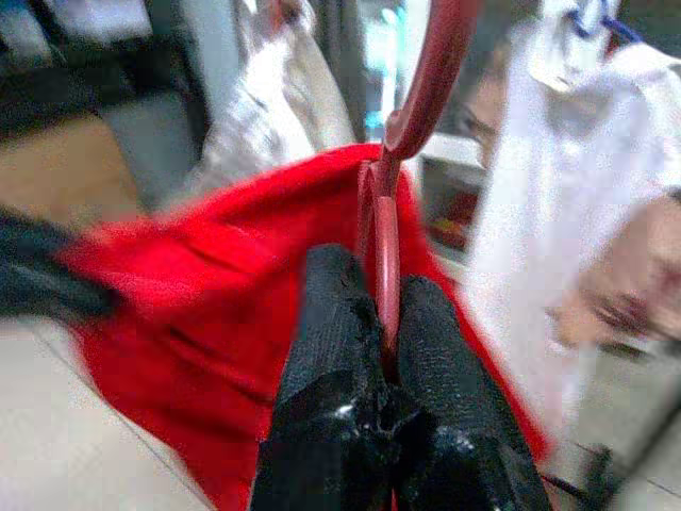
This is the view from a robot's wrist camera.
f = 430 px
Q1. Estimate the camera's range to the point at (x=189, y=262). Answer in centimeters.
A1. about 14.4 cm

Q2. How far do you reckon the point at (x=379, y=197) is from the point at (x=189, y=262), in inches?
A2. about 3.2 in

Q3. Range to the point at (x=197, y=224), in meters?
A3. about 0.147 m

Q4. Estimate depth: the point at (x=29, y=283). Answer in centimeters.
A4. about 12.7 cm

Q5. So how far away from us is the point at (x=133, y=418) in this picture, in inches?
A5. about 6.4 in

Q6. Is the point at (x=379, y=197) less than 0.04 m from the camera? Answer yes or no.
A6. no

